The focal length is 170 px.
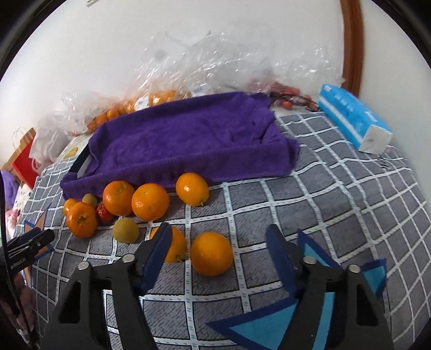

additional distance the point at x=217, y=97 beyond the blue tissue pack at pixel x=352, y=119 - 12.0 cm.
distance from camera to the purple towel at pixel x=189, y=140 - 24.8 cm.
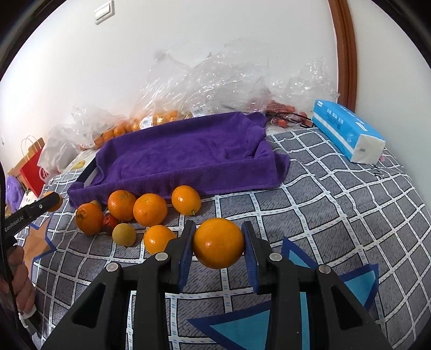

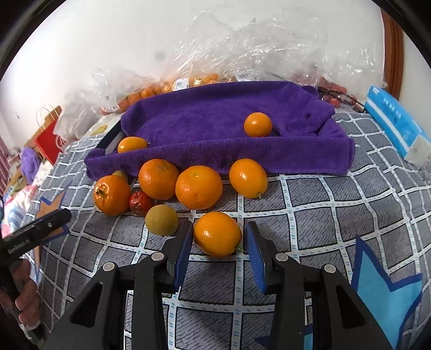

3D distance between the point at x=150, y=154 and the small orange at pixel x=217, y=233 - 10.9 cm.
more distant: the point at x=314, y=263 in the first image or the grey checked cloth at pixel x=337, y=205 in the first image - The grey checked cloth at pixel x=337, y=205 in the first image.
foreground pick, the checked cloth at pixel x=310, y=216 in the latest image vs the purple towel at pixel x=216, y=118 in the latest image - The checked cloth.
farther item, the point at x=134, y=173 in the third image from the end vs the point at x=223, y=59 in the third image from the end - The point at x=223, y=59 in the third image from the end.
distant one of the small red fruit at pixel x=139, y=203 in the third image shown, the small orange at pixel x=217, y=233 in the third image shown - The small red fruit.
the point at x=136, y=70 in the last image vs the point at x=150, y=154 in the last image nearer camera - The point at x=150, y=154 in the last image.
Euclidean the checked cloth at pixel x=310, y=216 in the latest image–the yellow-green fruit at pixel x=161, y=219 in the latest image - 12.0 cm.
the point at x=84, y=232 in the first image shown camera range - 13.5 cm.
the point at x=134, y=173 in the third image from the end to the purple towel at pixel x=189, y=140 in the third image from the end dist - 10.7 cm.
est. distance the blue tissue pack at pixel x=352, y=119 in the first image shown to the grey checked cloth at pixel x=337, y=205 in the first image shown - 16.7 cm.
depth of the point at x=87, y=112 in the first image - 31.8 cm.
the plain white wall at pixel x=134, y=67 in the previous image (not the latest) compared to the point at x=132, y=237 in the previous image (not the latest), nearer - The point at x=132, y=237 in the previous image (not the latest).
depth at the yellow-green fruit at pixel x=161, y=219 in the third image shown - 12.2 cm.
